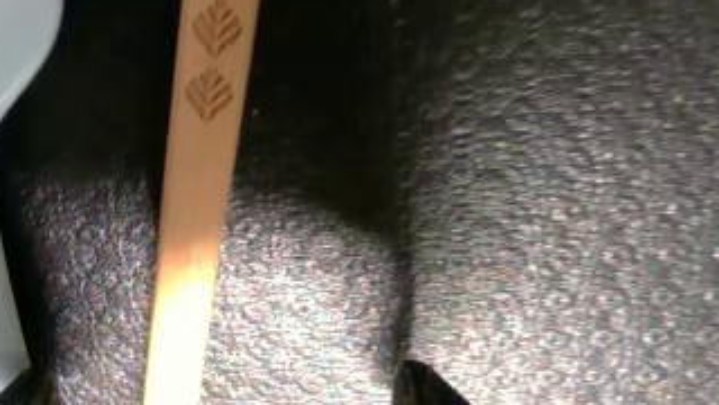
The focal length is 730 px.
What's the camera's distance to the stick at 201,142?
8.2 centimetres
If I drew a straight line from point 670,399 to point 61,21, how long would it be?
9.5 centimetres
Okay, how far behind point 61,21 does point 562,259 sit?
2.2 centimetres
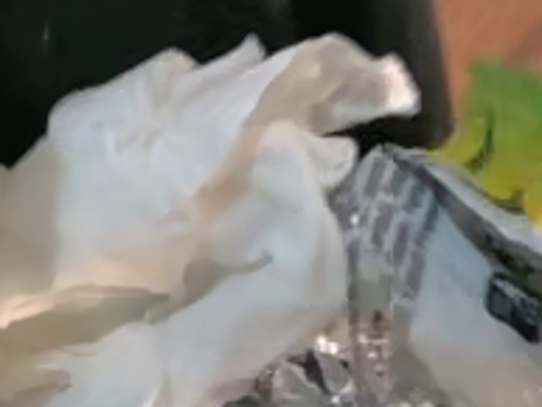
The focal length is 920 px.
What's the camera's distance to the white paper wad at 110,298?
11.8 centimetres
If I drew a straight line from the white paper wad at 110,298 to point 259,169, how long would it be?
2.5 centimetres
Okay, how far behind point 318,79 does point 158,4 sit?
2.4 centimetres
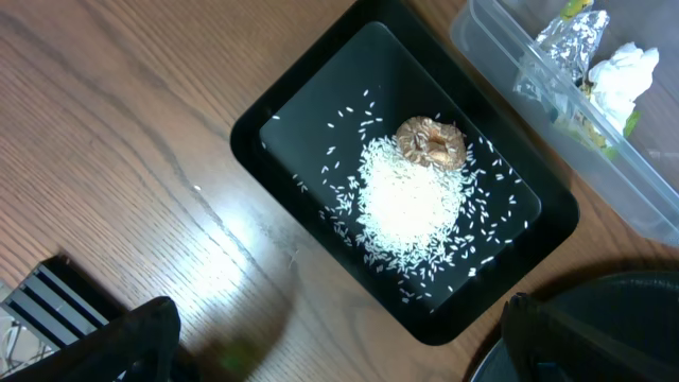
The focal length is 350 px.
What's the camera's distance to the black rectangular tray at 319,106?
31.9 centimetres
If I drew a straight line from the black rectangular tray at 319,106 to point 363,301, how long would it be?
19.6 centimetres
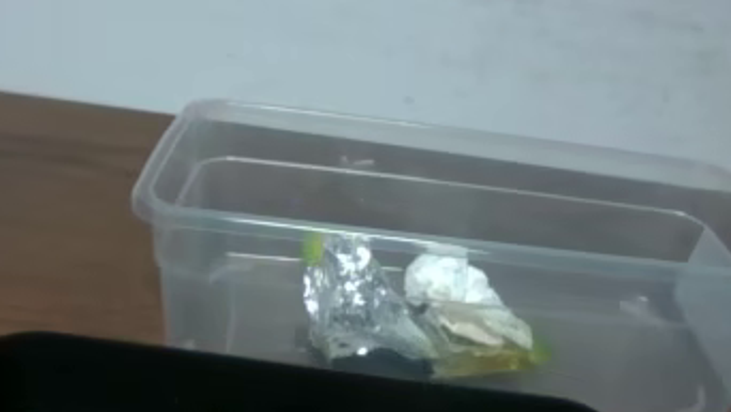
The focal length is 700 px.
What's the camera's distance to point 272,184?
41.2 centimetres
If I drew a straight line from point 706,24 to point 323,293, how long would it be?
43.5 centimetres
